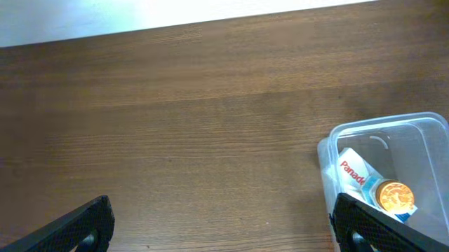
**Question:** is the container at (400, 142) more right than the gripper fingers
A) No
B) Yes
**Answer:** B

**Question:** Forward gap along the gripper's axis between gripper tips and the container at (400, 142)?
A) 0.08 m
B) 0.23 m
C) 0.14 m
**Answer:** B

